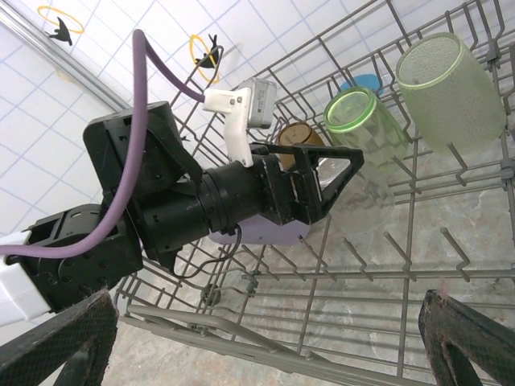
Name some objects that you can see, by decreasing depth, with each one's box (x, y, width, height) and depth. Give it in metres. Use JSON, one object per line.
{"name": "blue plastic lid", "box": [340, 74, 44, 21], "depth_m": 0.555}
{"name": "metal dish rack", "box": [115, 0, 400, 385], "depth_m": 0.376}

